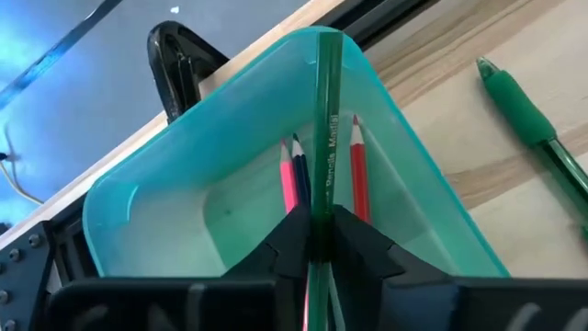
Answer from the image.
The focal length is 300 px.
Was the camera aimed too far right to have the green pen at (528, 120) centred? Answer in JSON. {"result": "no"}
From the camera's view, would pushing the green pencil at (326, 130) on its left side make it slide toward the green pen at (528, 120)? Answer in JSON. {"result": "yes"}
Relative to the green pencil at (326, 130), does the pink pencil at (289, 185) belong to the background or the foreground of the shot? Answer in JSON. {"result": "the background"}
